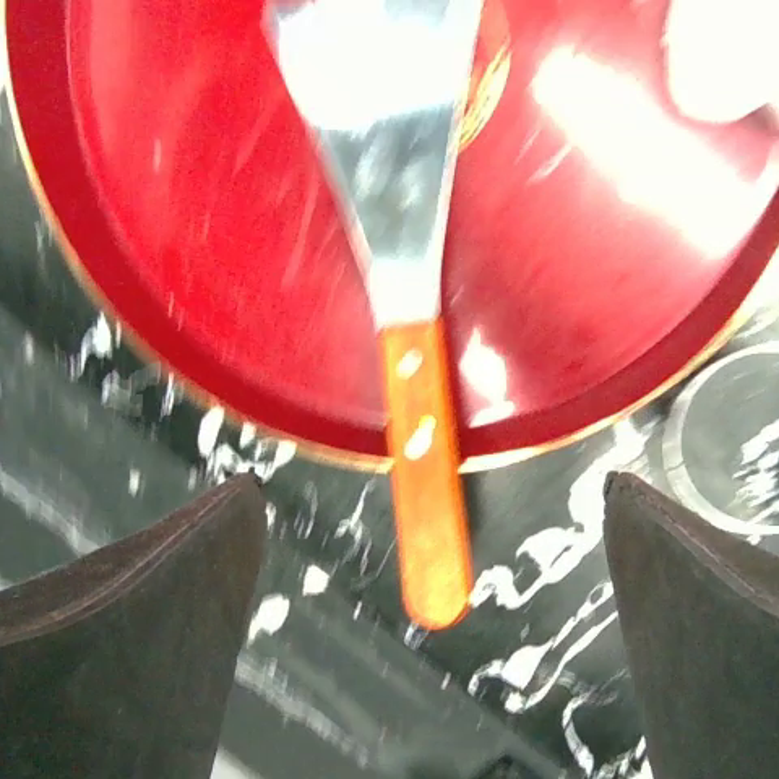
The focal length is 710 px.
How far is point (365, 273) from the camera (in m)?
0.284
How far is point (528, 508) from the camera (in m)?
0.304
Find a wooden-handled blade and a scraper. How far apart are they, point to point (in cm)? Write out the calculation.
Wooden-handled blade: at (424, 477), depth ≈ 26.2 cm
Scraper: at (377, 55), depth ≈ 26.4 cm
Difference in the image plane ≈ 15.9 cm
Depth difference = 26.4 - 26.2 = 0.2 cm
Straight-line distance = √(difference in the image plane² + depth difference²) = √(15.9² + 0.2²) = 15.9 cm
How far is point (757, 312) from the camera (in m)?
0.270
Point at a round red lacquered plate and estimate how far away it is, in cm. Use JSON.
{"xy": [625, 206], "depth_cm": 26.7}
